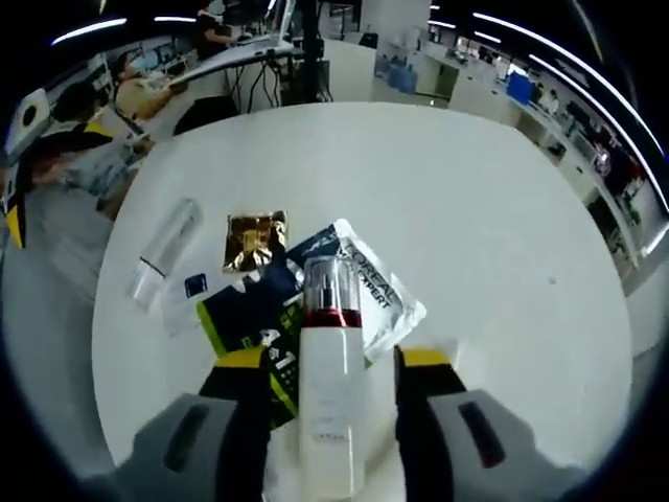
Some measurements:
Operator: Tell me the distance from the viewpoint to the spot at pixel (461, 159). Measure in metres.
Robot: approx. 0.304 metres
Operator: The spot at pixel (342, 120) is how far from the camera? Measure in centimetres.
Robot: approx. 34.1 centimetres
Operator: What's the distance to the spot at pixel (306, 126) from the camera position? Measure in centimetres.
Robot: approx. 32.6 centimetres
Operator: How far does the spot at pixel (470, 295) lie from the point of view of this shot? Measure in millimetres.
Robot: approx. 178 millimetres
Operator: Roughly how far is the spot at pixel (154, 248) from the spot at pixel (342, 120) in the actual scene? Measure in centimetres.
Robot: approx. 34.7 centimetres
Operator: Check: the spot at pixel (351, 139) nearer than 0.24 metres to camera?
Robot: no
